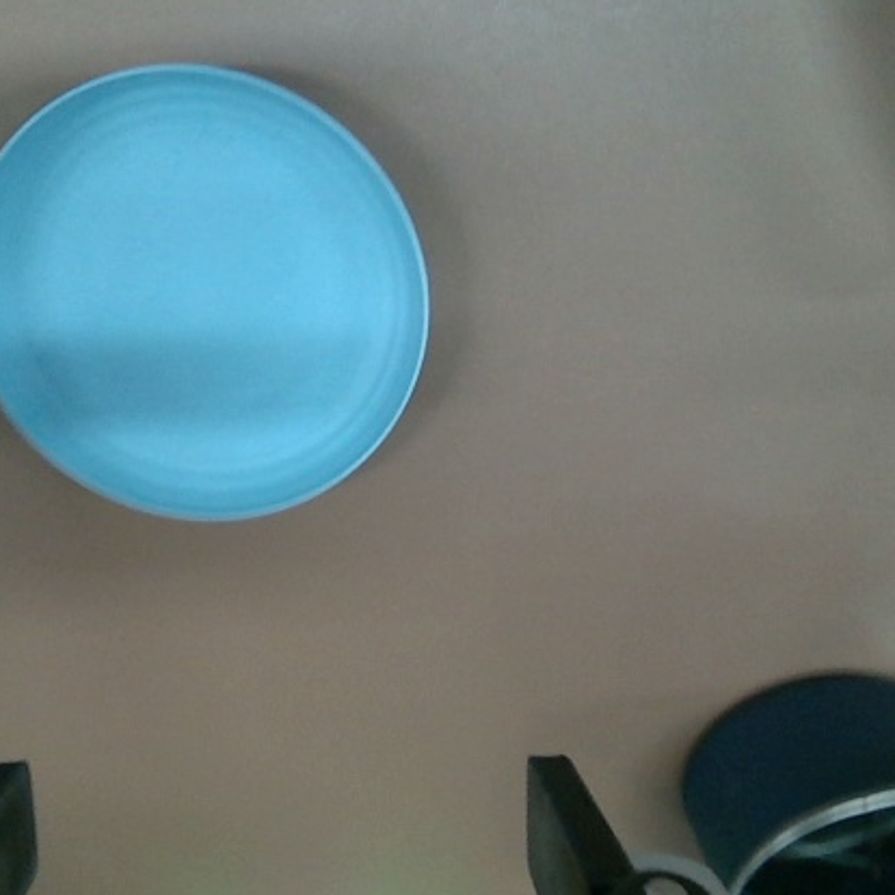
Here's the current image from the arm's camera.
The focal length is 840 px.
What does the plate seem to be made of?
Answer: Probably plastic
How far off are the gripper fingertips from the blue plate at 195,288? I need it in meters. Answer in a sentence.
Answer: I'd put it at 0.261 meters.
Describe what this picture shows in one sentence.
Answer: A light blue plate lies on a plain greyish-brown surface, with a dark, cup-like object at the lower right and the dark gripper fingers showing at the bottom edge.
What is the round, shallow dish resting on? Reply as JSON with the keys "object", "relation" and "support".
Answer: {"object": "plate", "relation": "on", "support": "plain flat surface"}
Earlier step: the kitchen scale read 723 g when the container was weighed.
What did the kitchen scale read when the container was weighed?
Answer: 723 g
